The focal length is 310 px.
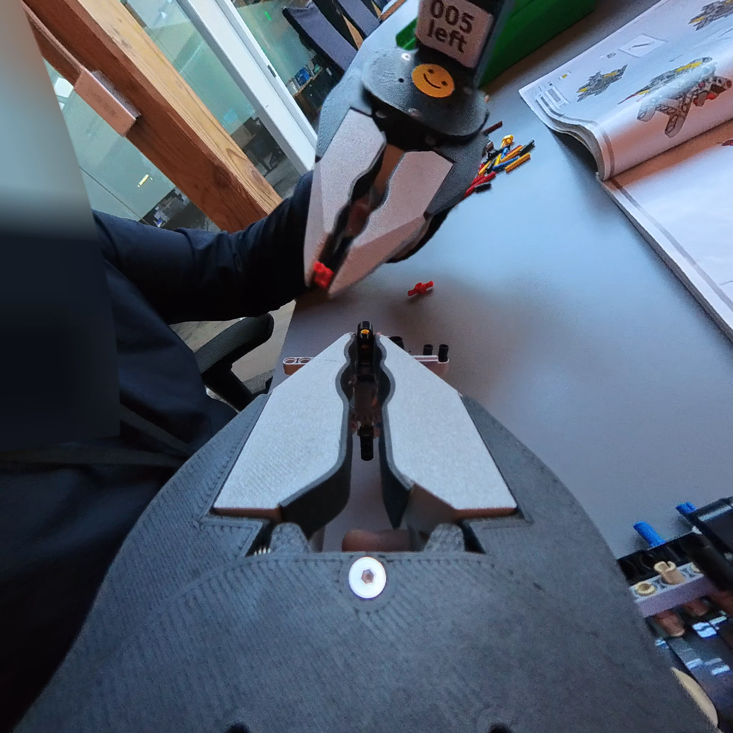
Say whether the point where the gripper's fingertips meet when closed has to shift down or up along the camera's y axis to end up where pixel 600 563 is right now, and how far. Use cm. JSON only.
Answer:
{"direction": "down", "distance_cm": 5.0}

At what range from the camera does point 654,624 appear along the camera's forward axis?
0.09m

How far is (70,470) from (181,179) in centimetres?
102.6

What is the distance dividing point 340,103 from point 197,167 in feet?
3.28

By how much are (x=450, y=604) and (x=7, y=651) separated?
300 mm

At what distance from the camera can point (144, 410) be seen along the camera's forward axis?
28.9 centimetres

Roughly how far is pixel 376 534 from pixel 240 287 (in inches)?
13.88

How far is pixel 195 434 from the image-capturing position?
1.060ft

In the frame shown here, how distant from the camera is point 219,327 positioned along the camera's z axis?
89.72 inches

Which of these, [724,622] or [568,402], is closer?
[724,622]

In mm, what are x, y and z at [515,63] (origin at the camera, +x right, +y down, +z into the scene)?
(217, -440, 447)

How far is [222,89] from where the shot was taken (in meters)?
3.76

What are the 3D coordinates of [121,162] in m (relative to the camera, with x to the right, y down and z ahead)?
(-2.614, -2.182, 3.283)

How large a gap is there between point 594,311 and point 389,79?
17.6 centimetres

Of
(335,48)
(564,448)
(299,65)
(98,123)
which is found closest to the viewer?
(564,448)

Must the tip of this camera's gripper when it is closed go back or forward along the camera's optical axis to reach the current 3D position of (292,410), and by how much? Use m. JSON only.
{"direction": "back", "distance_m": 0.063}

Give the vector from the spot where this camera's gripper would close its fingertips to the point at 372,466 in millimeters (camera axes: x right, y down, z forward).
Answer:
(5, 81, 53)

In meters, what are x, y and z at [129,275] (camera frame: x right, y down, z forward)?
(-0.267, -0.102, 0.346)

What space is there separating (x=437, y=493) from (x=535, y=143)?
0.38m

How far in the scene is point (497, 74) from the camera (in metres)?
0.46

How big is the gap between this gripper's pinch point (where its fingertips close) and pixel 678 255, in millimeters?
173

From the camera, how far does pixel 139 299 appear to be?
339 mm

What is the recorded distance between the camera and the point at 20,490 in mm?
205

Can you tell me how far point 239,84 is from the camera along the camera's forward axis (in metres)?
3.66

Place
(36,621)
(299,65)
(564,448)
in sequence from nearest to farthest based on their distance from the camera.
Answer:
(564,448) → (36,621) → (299,65)

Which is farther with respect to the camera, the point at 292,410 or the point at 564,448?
the point at 564,448

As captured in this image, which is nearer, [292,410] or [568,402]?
[292,410]
